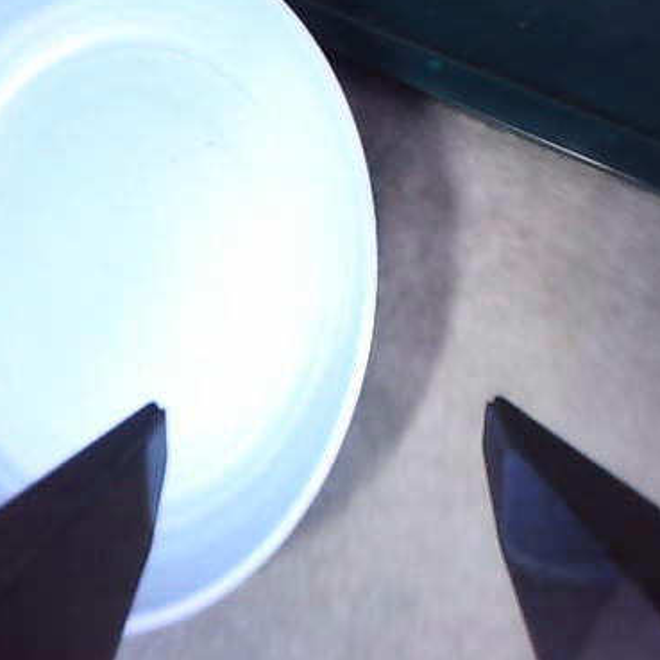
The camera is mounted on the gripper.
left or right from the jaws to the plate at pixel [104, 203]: Left.
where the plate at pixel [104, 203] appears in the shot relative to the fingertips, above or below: Above.
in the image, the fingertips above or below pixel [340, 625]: Above.
